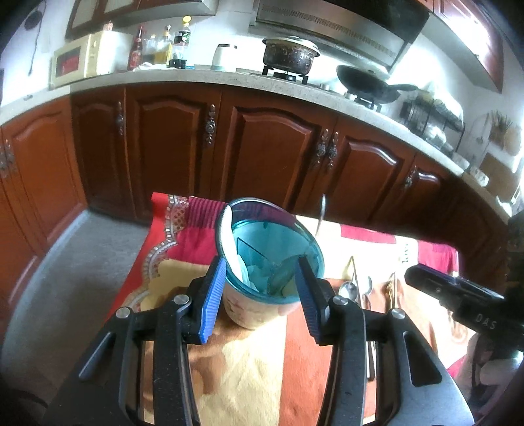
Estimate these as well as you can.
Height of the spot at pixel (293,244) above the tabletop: 10.9 cm.
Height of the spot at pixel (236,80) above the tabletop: 27.7 cm.
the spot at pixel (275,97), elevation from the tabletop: 24.3 cm.
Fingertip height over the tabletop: 16.9 cm.
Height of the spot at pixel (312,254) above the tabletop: 11.4 cm.
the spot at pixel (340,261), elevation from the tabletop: 2.0 cm.
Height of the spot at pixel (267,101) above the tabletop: 22.3 cm.
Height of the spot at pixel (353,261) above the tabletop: 2.2 cm.
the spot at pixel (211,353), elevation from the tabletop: 0.0 cm.
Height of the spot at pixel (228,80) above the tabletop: 27.3 cm.
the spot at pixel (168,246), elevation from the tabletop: 0.0 cm.
